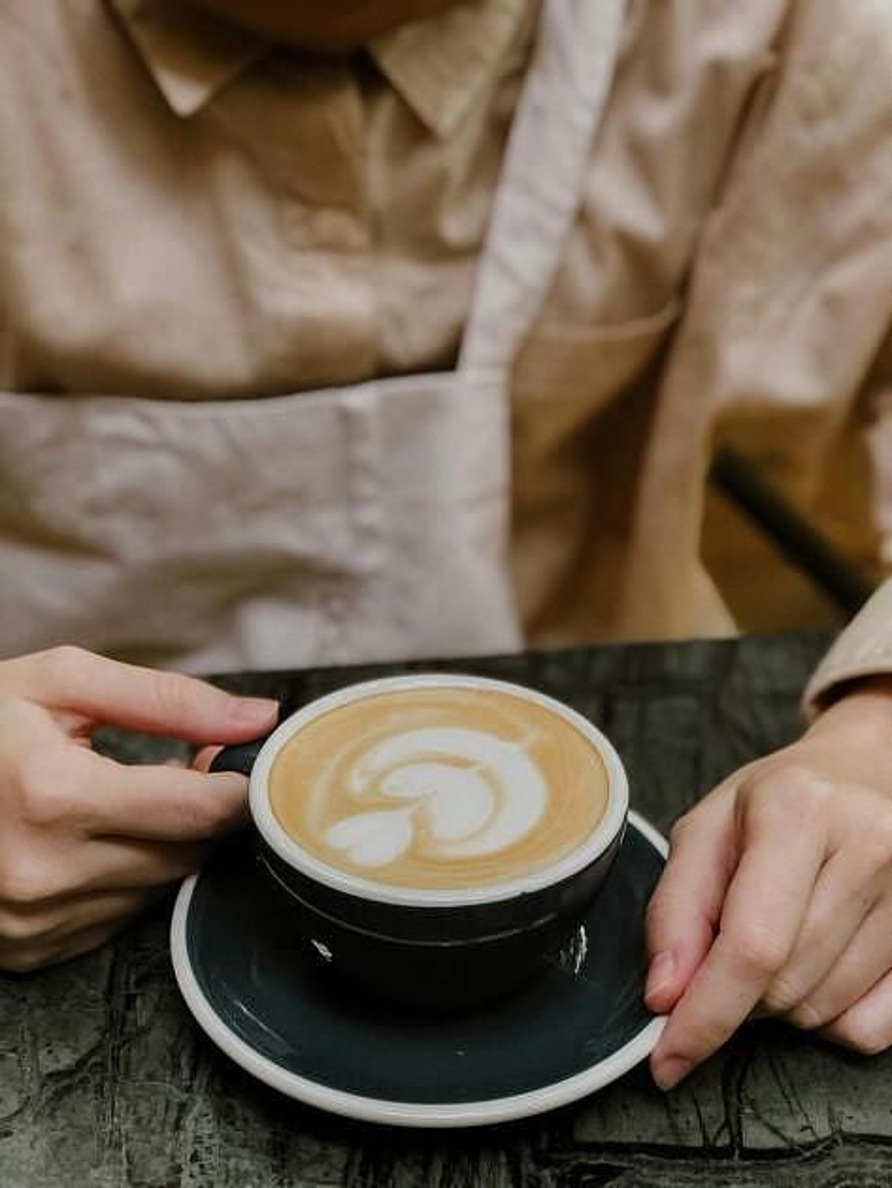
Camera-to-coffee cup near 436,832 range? Its depth is about 21.5 inches.
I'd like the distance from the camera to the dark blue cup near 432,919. About 20.1 inches from the camera.
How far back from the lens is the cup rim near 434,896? Roughly 20.0 inches.
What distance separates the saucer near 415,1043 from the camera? Its depth is about 21.0 inches.
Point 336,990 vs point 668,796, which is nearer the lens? Looks like point 336,990.
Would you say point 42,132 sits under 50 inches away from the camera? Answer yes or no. Yes.
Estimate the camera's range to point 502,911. Approximately 20.2 inches.
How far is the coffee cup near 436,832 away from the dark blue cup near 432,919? Looks like 1.6 inches.
